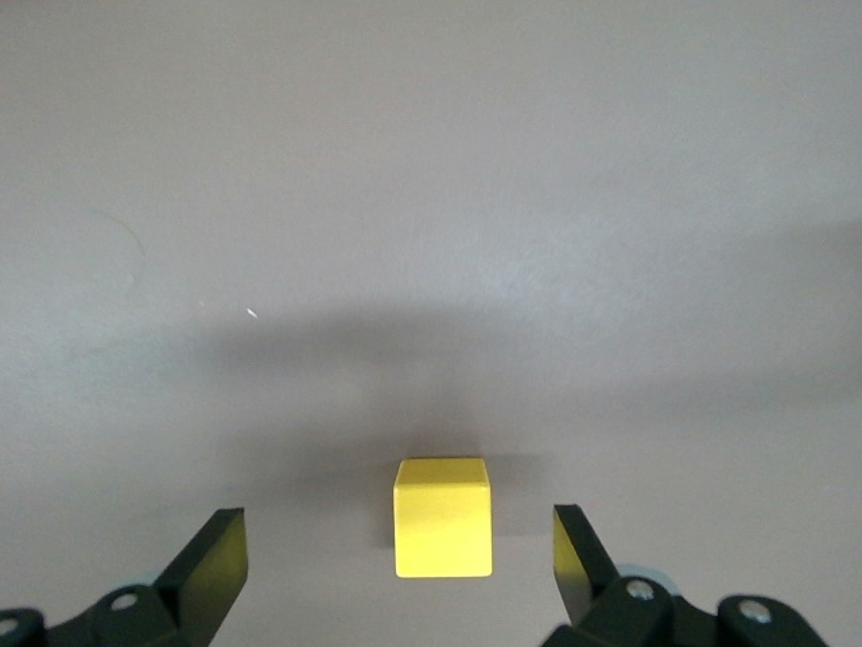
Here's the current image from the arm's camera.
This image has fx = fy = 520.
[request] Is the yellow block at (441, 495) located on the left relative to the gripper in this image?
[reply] no
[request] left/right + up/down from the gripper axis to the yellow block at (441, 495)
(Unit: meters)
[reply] right: 0.015 / down: 0.035
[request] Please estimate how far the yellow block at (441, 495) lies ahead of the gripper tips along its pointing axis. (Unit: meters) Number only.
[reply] 0.090
